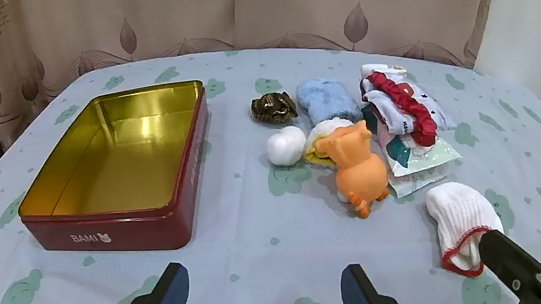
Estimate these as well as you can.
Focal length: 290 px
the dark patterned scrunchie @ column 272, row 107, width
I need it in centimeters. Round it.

roughly 6 centimeters

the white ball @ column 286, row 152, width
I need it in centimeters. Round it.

roughly 4 centimeters

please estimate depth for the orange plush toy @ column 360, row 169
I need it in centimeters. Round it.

About 25 centimeters from the camera.

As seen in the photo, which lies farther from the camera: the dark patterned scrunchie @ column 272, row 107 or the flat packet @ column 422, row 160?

The dark patterned scrunchie, I'd say.

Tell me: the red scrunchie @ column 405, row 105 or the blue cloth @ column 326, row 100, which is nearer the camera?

The red scrunchie is closer to the camera.

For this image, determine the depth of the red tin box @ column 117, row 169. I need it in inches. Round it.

Roughly 13 inches from the viewpoint.

